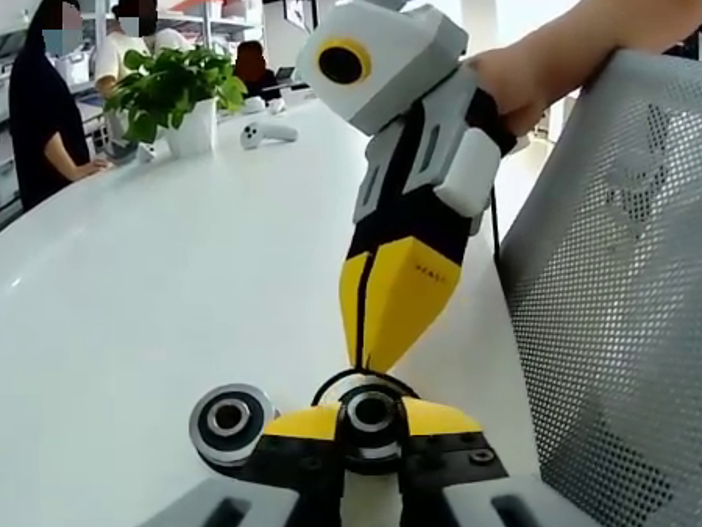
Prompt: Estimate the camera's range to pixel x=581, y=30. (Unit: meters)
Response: 0.138

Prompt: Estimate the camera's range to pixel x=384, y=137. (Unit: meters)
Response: 0.168

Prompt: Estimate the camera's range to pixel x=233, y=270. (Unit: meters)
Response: 0.259

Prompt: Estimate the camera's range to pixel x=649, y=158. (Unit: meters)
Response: 0.120

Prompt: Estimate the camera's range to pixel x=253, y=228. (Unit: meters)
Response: 0.323

